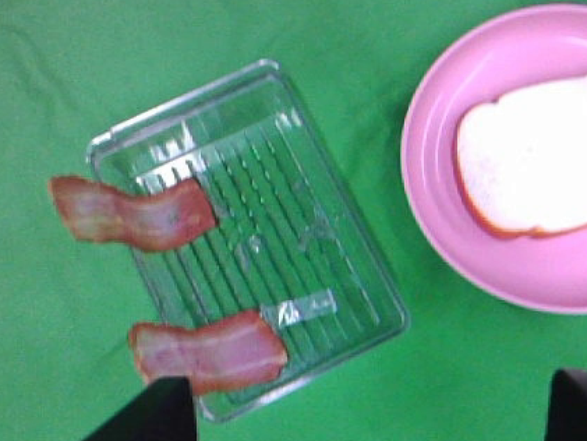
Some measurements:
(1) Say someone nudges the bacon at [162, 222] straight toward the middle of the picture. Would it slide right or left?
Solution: right
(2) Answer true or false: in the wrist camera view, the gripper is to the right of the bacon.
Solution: true
